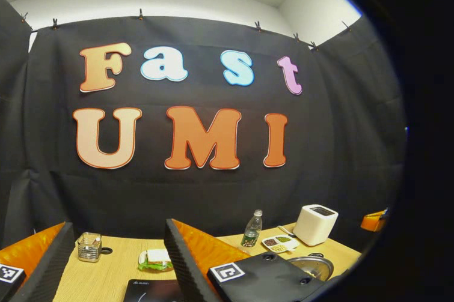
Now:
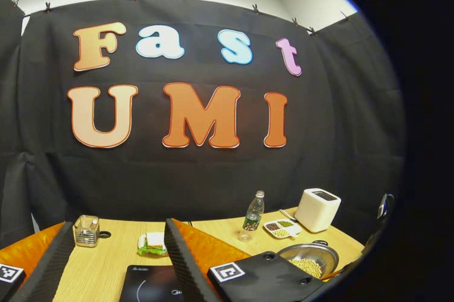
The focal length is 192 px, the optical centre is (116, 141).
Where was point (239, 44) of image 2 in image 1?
[241, 64]
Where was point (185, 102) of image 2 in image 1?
[187, 126]
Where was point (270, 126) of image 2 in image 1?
[270, 147]
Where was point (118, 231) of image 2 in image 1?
[119, 248]
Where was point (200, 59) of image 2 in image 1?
[203, 81]
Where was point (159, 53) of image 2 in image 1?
[163, 75]
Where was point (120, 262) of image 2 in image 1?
[121, 277]
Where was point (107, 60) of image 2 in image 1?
[112, 82]
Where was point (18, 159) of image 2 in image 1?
[22, 176]
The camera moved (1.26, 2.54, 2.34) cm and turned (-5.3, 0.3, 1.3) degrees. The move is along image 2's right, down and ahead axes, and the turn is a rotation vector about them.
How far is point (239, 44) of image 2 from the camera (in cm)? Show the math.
In image 1: (241, 64)
Lens distortion: too large to triangulate
Estimated depth ≈ 70.8 cm
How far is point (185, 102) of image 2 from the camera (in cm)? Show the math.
In image 1: (187, 126)
Lens distortion: too large to triangulate
Estimated depth ≈ 76.3 cm
